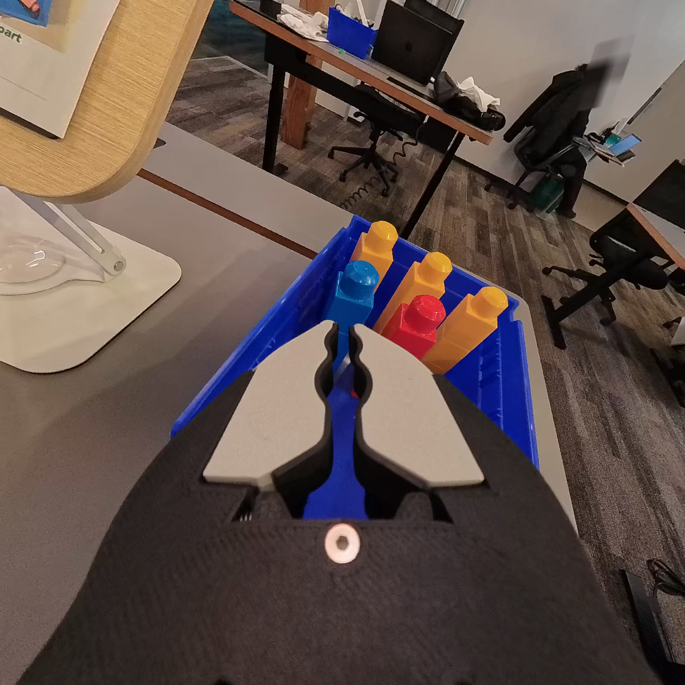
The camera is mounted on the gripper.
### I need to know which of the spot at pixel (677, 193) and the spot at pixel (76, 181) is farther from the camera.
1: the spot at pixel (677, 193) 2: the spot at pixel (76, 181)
1

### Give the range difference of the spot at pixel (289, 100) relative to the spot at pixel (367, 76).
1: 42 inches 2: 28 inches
1

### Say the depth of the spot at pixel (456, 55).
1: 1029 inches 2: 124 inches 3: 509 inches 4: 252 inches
2

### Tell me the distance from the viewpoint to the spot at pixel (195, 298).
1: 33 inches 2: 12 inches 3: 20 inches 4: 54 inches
2

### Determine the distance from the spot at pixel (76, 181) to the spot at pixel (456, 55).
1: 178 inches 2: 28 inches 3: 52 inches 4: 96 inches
1

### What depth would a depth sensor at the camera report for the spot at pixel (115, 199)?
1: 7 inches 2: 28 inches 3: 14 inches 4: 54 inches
3

